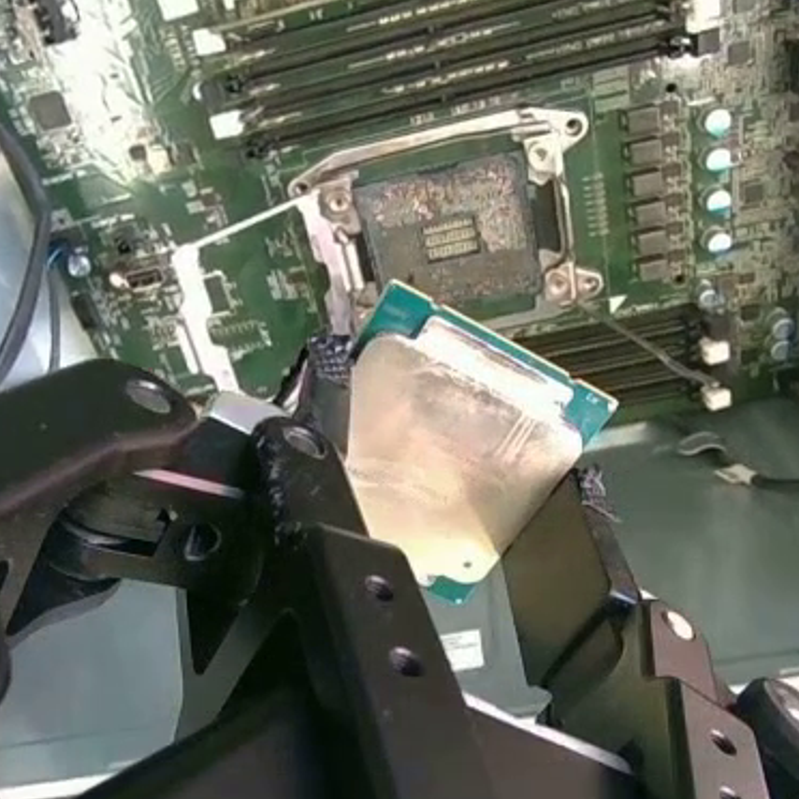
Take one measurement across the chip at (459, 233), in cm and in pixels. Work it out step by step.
Actual span ~ 5.8 cm
Opposite edges: (368, 248), (532, 222)
Span in the image = sqrt((532 - 368)**2 + (248 - 222)**2) = 166 px
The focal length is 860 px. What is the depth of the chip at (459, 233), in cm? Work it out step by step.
Distance from the camera = focal length * actual span / span in the image = 860 * 5.8 / 166 = 30.0 cm
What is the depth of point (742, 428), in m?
0.331
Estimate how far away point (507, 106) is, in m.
0.278
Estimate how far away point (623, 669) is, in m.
0.112
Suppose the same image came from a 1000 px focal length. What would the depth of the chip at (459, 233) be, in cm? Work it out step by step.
Distance from the camera = focal length * actual span / span in the image = 1000 * 5.8 / 166 = 34.9 cm
